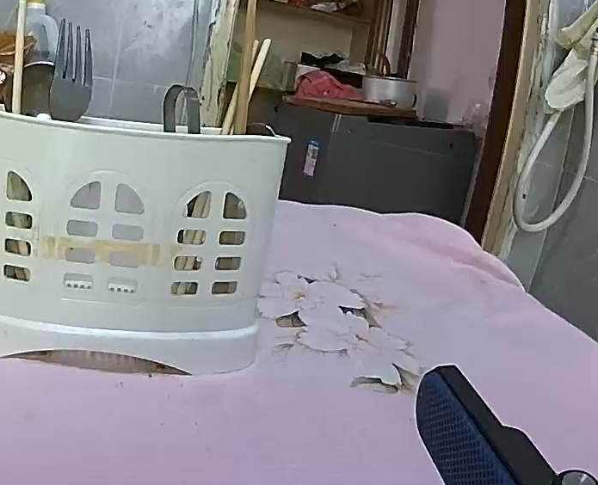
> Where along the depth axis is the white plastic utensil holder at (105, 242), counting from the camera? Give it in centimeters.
24.1 cm
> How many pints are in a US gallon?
There are 8 US pints in one US gallon.
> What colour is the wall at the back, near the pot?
Pale pinkish purple
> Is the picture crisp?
No, the image is somewhat soft and grainy, with little fine detail.
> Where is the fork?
In the white plastic holder
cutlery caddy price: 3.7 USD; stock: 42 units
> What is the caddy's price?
3.7 USD
